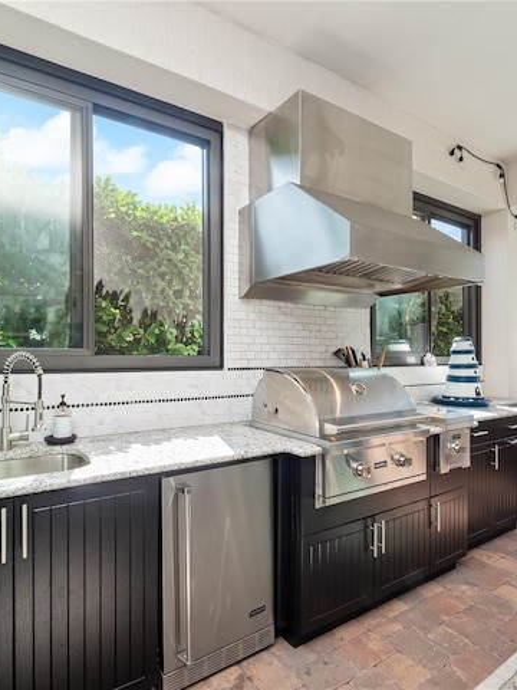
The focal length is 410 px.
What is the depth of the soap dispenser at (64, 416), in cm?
183.2
